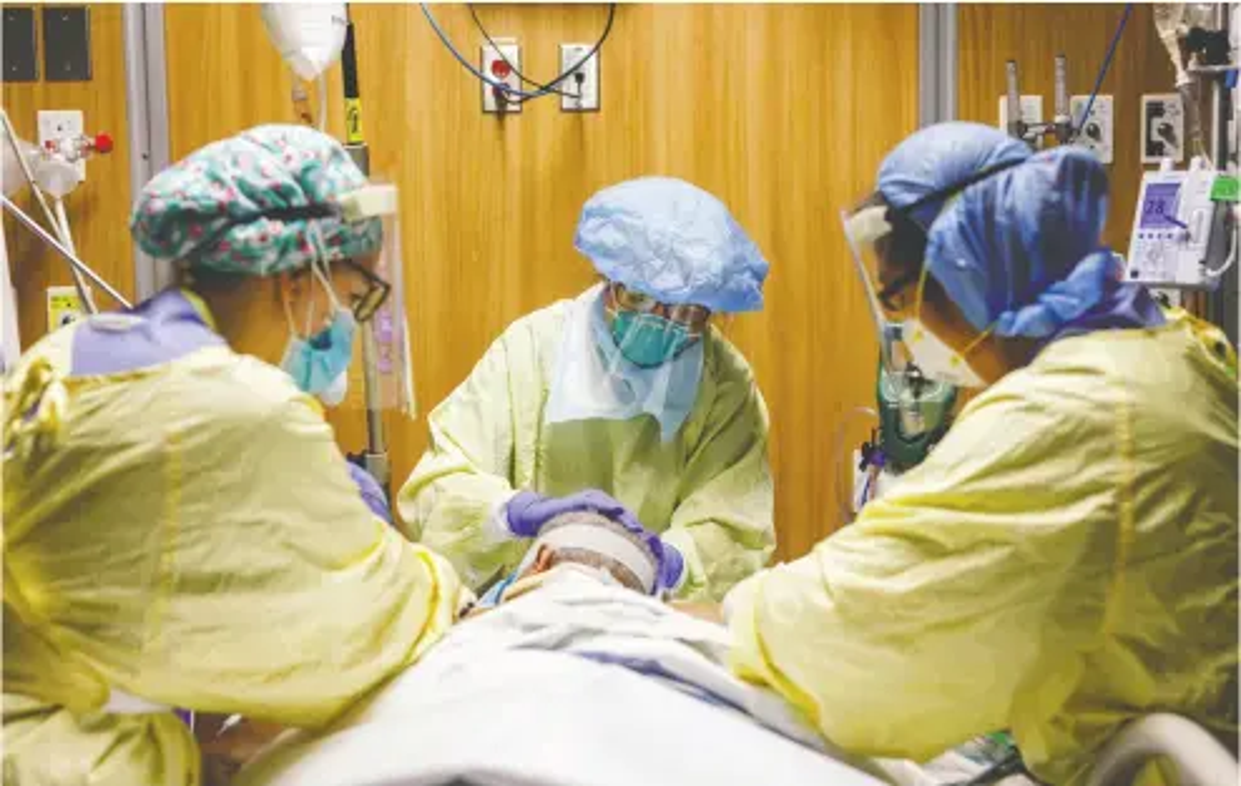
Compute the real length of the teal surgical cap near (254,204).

roughly 0.8 feet

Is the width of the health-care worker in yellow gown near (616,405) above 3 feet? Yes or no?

no

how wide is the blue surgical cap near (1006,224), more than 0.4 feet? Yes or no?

yes

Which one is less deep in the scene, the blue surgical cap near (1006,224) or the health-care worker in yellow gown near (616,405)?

the blue surgical cap

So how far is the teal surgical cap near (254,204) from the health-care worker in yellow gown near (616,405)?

roughly 3.2 feet

